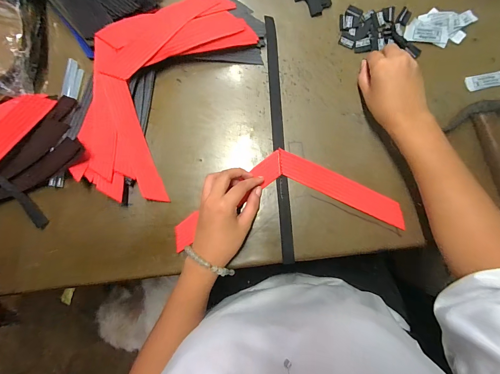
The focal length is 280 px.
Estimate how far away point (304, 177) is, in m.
0.39
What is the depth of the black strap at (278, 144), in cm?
40.7
